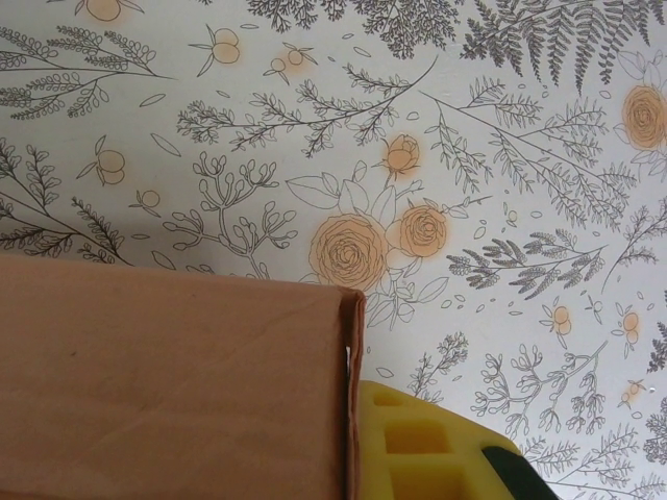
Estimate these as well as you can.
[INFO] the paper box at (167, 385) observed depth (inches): 2.8
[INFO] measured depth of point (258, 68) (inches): 7.0
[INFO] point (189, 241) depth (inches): 6.7
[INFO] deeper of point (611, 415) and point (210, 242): point (611, 415)
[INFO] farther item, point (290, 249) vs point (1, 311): point (290, 249)
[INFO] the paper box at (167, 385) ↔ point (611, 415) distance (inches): 11.1
